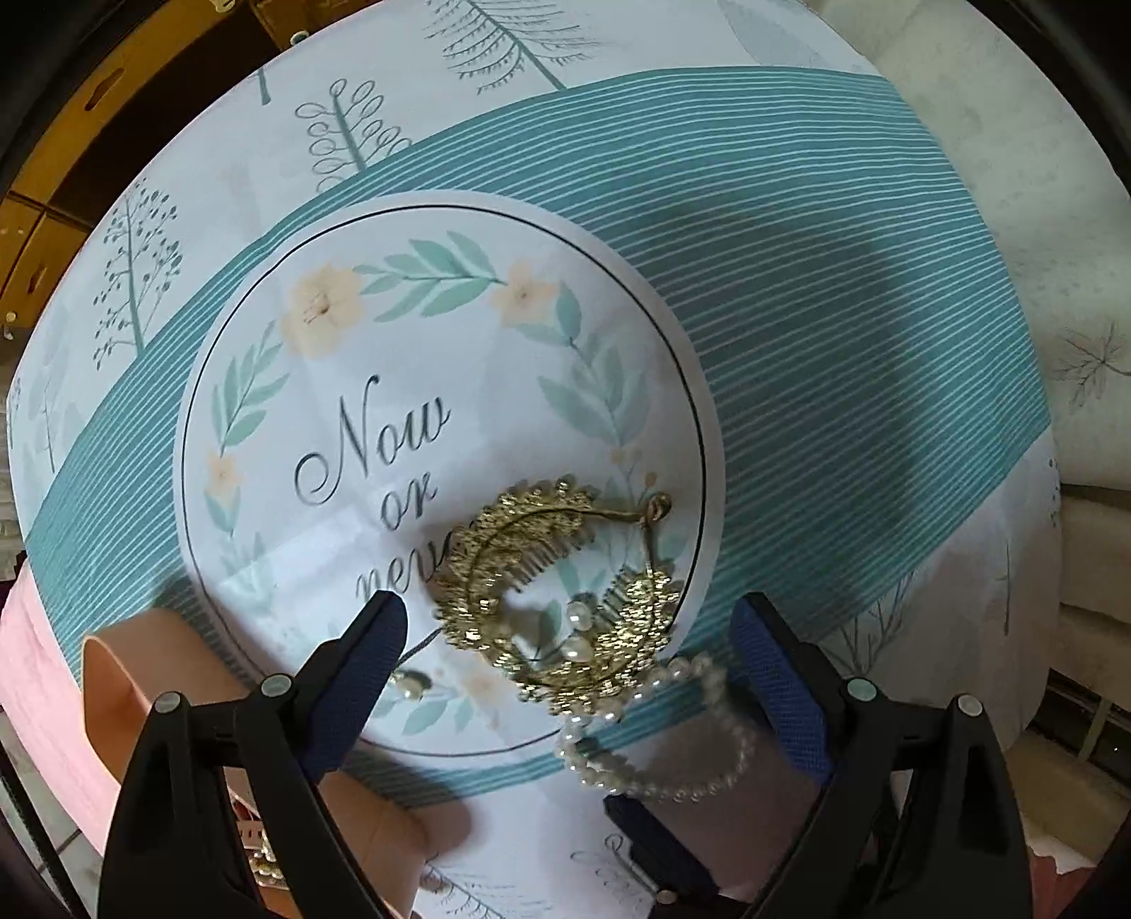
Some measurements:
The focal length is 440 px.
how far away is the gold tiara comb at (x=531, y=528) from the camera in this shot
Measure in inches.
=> Around 5.0 in.
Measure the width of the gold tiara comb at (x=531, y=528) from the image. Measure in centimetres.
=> Close to 7.6 cm.
